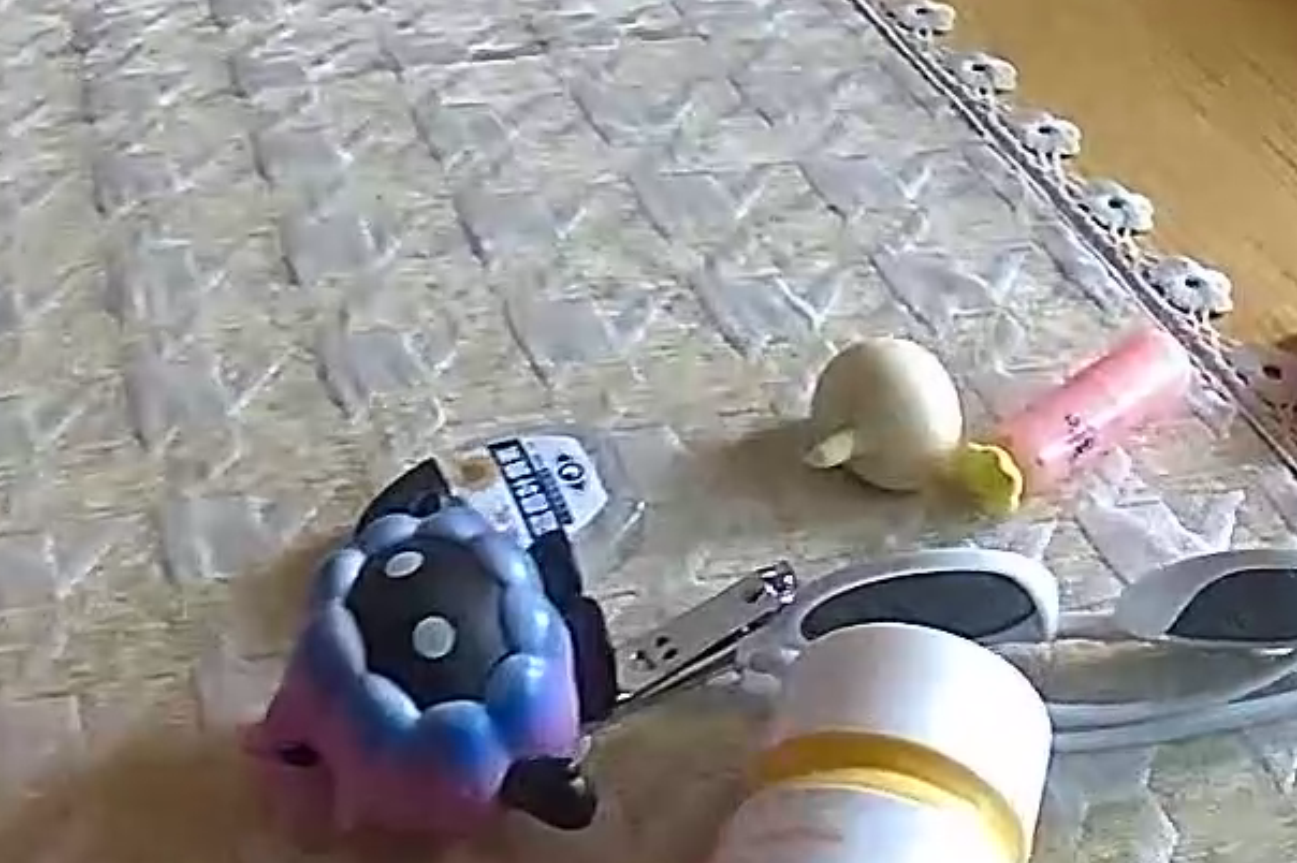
(1) Would a robot be mistaken if it reported that the purple toy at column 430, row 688 appears left of the pale lid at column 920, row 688 in the camera image?
Solution: no
(2) Turn this photo 90° to the right: does the pale lid end up below or above the purple toy?
Solution: below
